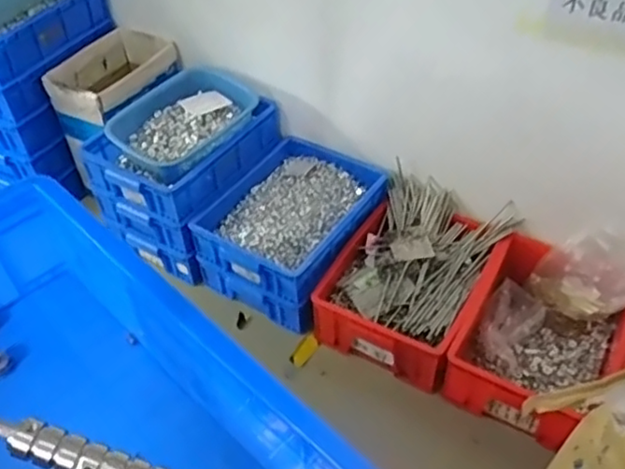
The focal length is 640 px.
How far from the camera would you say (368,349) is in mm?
1420

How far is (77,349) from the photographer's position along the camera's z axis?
539 millimetres

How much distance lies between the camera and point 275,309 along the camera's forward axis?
1514 mm

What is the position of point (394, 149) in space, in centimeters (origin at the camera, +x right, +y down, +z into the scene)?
(24.8, -25.5, 194.7)

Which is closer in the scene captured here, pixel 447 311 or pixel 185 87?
pixel 447 311

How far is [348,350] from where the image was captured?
144.6 centimetres

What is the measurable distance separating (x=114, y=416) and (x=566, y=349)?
1.186 meters

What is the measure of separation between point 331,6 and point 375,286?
0.701m

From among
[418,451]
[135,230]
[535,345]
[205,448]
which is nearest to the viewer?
[205,448]

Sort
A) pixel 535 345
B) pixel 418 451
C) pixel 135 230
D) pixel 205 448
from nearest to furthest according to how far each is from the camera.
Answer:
pixel 205 448 < pixel 418 451 < pixel 535 345 < pixel 135 230

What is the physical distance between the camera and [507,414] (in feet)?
4.264

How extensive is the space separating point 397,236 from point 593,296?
1.468ft

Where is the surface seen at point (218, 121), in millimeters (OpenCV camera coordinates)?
(-242, -289, 1655)

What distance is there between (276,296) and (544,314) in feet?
1.998

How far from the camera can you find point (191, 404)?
0.498 m

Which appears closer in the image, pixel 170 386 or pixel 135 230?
pixel 170 386

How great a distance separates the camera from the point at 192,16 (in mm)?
1787

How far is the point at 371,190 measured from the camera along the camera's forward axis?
167.6 centimetres

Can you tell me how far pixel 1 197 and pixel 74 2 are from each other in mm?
1395

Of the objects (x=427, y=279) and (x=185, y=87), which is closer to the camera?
(x=427, y=279)

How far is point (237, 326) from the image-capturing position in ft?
5.052

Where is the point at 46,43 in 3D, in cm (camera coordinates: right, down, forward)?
(-69.6, -49.9, 168.8)

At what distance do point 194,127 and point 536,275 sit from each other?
90.4cm
